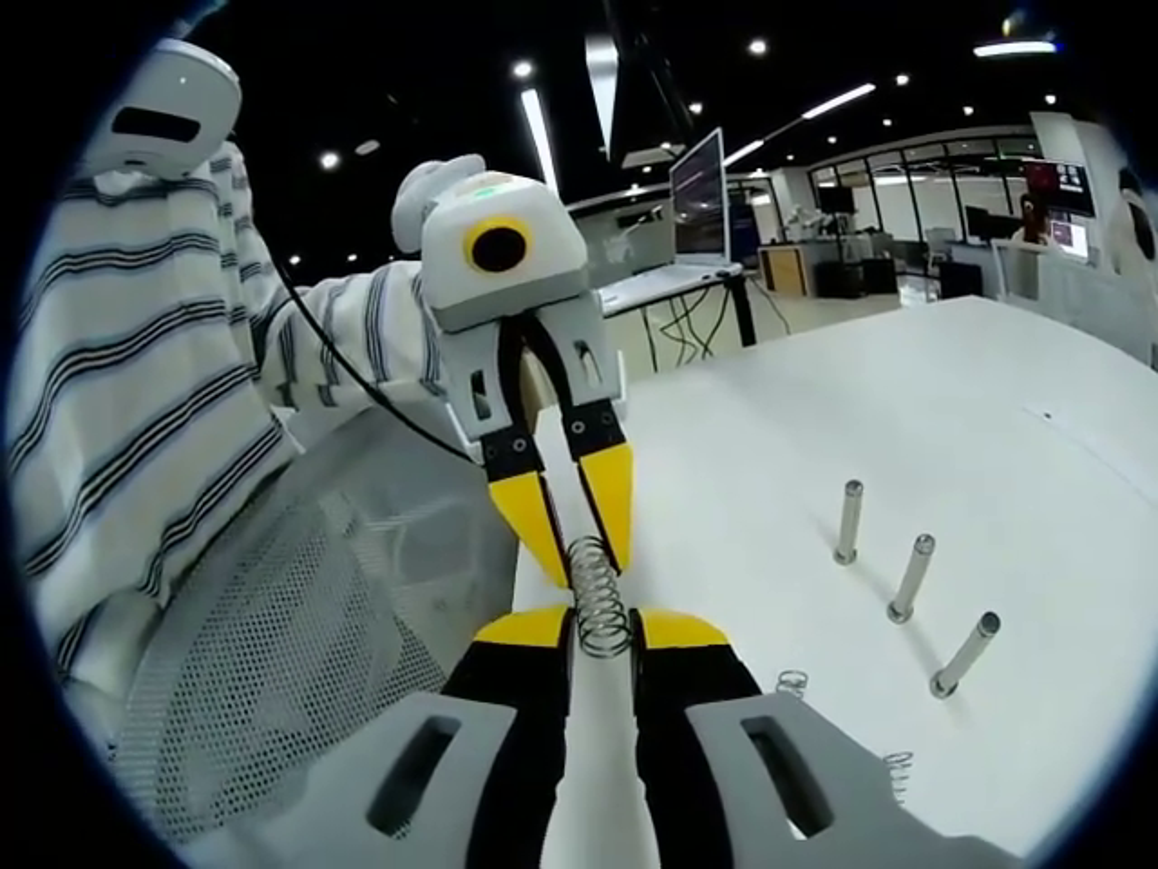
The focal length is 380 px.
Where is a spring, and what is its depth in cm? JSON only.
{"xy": [597, 594], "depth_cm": 12.3}
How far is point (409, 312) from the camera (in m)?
0.253
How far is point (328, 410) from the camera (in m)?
0.275
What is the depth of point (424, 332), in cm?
26.0
